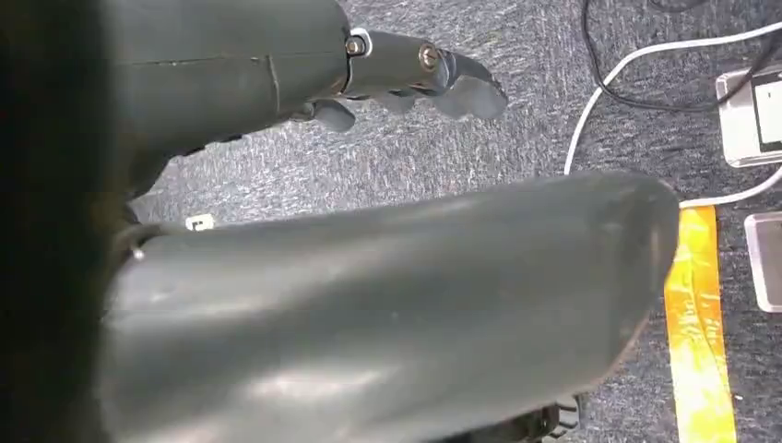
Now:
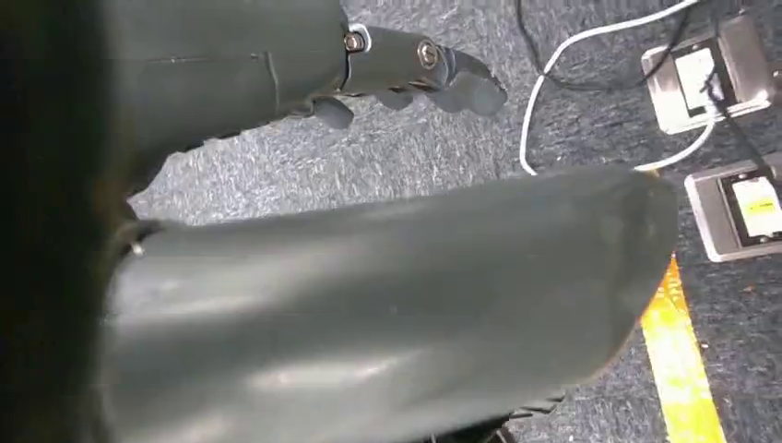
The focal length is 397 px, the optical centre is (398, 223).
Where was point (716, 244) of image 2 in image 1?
[769, 292]
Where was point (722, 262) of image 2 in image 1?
[773, 313]
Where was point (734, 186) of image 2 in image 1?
out of view
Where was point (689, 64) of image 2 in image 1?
[770, 93]
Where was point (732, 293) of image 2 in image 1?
[779, 346]
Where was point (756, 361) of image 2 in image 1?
out of view
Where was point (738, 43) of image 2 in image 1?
out of view
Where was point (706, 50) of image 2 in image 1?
out of view
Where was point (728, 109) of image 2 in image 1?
out of view
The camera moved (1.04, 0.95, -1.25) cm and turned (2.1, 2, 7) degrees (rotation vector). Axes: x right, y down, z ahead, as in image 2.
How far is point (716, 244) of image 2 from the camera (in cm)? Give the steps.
Match in image 1: (769, 292)
Lens distortion: small
With the camera's turn undone = (769, 292) rotated by (-2.1, -2, -7) degrees = (752, 261)
Shift in x = 752 − 716 = 36 px
Pixels from centre = 752 − 398 = 354 px
Depth = (focal length × move right − pixels from centre × move ahead) ÷ shift = (397 × 1.04 − 354 × (-1.25)) ÷ 36 = (412.88 − (-442.5)) ÷ 36 = 855.38 ÷ 36 = 23.8 cm
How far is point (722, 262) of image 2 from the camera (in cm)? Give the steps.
Match in image 1: (773, 313)
Lens distortion: small
With the camera's turn undone = (773, 313) rotated by (-2.1, -2, -7) degrees = (759, 281)
Shift in x = 759 − 722 = 37 px
Pixels from centre = 759 − 398 = 361 px
Depth = (focal length × move right − pixels from centre × move ahead) ÷ shift = (397 × 1.04 − 361 × (-1.25)) ÷ 37 = (412.88 − (-451.25)) ÷ 37 = 864.13 ÷ 37 = 23.4 cm
